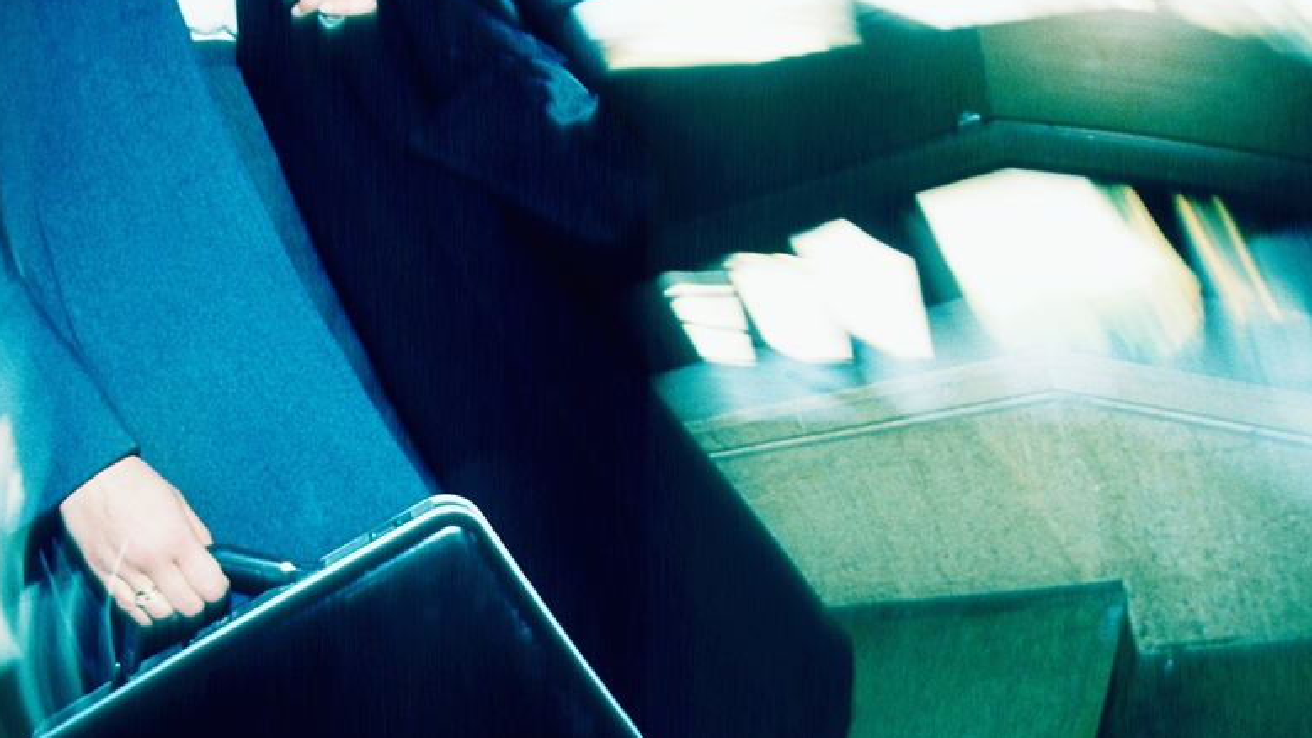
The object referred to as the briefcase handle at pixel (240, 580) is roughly 159 millimetres long.
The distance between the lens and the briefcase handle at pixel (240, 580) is 847 millimetres.
